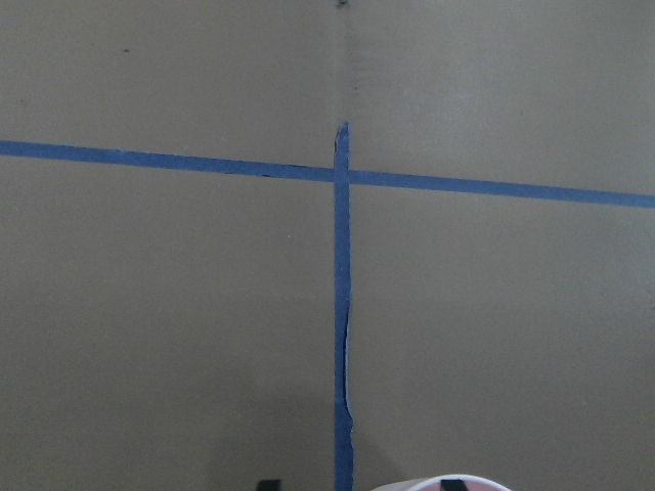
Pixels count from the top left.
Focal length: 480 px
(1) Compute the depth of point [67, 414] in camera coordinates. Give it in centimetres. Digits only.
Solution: 23.3
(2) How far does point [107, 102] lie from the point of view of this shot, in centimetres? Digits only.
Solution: 29.7
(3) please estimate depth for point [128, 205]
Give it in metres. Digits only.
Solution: 0.275
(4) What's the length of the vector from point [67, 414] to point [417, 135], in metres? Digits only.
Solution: 0.263
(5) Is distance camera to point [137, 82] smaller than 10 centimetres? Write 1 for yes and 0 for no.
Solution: 0
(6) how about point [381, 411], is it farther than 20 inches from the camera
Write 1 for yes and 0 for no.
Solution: 0
